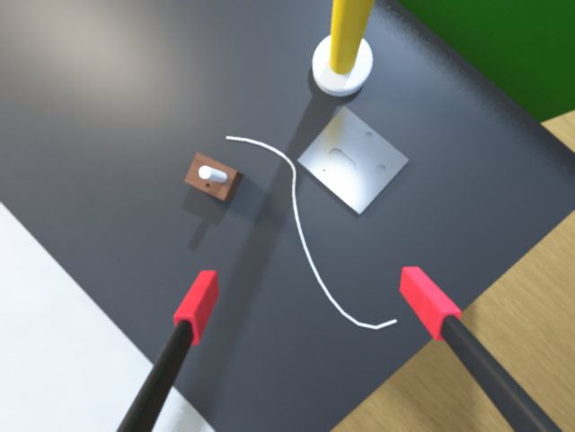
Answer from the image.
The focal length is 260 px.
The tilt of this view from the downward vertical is 7 degrees.
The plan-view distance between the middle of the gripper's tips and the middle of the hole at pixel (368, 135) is 169 mm.
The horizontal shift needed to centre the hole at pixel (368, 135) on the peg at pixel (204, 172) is 238 mm.
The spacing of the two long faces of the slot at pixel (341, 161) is 23 mm.
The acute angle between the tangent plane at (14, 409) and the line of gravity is 0 degrees.
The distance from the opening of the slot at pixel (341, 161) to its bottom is 6 mm.
